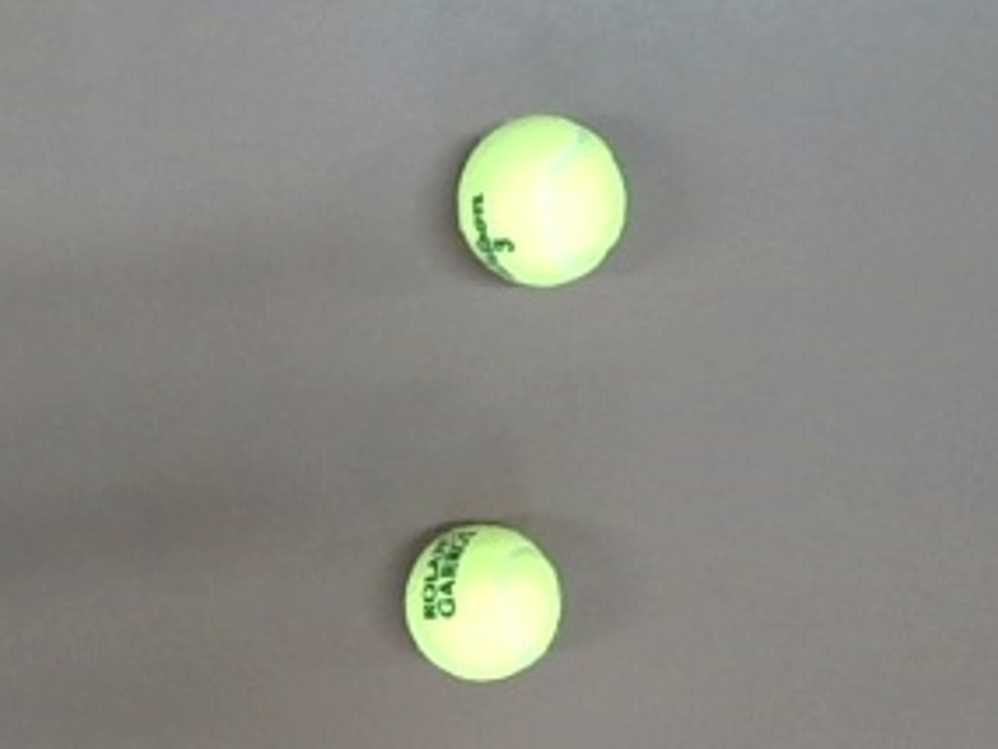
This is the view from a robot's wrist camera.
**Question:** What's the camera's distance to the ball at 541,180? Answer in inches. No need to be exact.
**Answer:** About 21 inches

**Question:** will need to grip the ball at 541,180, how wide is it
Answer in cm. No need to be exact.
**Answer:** About 6 centimetres

